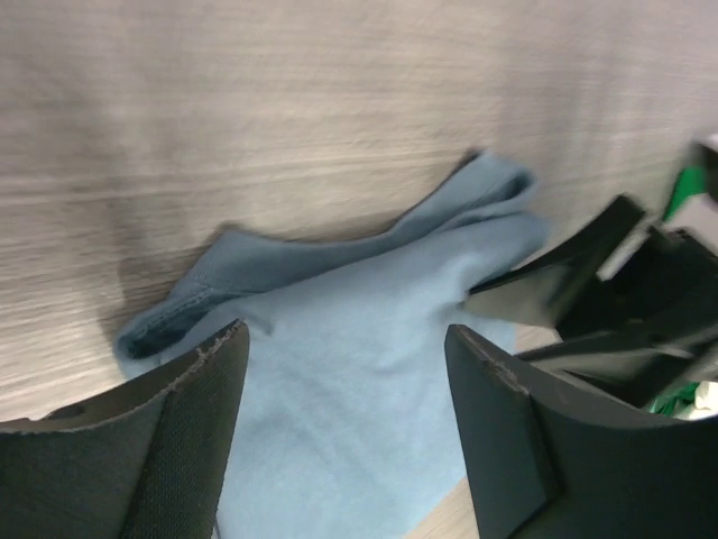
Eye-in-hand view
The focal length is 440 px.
The z-distance from the camera to pixel column 259, row 282 is 0.19 m.
Seen from the camera, pixel column 19, row 129 lies further off than pixel column 553, row 430 by about 0.06 m.
Looking through the camera, pixel column 638, row 353 is about 0.21 m away.
Pixel column 51, row 138 sits 0.13 m from the camera.
In camera coordinates, pixel column 542, row 446 has a depth of 0.08 m.
